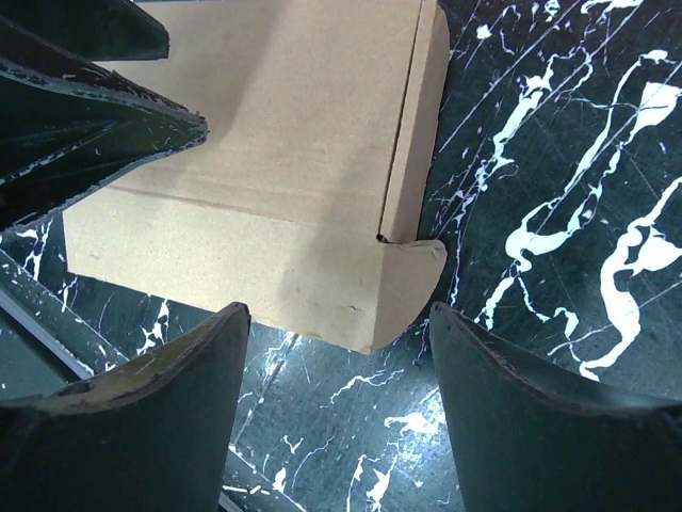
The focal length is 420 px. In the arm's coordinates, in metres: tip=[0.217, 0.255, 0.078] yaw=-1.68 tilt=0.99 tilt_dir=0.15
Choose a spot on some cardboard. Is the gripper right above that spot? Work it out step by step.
Cardboard: at (315, 93)
Spot straight below the gripper: (350, 313)
Error right in the picture ≈ -0.013 m
Error up in the picture ≈ 0.087 m
Picture right, in the arm's axes = (cos(yaw), sin(yaw)) = (cos(-1.68), sin(-1.68)) = (-0.109, -0.994)
Picture up, in the arm's axes = (-sin(yaw), cos(yaw)) = (0.994, -0.109)
Move = error right · picture right + error up · picture up = -0.013 · (-0.109, -0.994) + 0.087 · (0.994, -0.109) = (0.088, 0.003) m
Goal = tip + move = (0.217, 0.255) + (0.088, 0.003) = (0.305, 0.258) m
Distance to move = √(0.088² + 0.003²) = 0.088 m
Lined up (within 0.02 m)? 0.088 ≥ 0.02, so no
